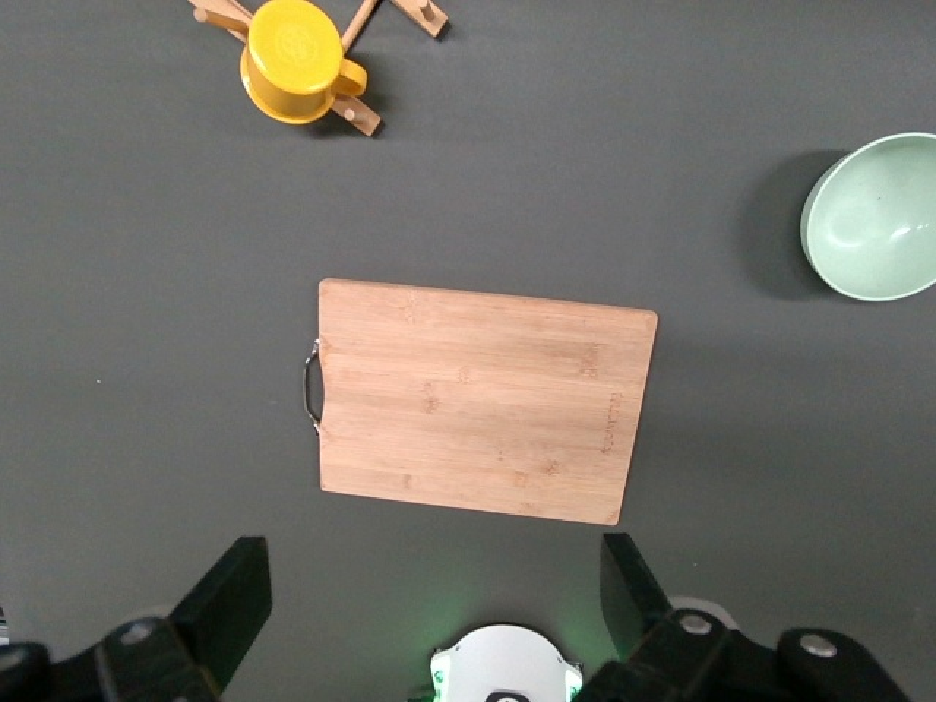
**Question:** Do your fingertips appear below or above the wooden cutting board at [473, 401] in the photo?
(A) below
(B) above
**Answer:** (A)

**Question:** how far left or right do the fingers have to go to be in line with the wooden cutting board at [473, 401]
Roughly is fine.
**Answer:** Right by 10 mm.

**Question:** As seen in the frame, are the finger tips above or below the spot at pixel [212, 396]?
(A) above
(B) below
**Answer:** (B)

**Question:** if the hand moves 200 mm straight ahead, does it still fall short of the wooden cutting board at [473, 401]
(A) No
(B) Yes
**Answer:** (B)

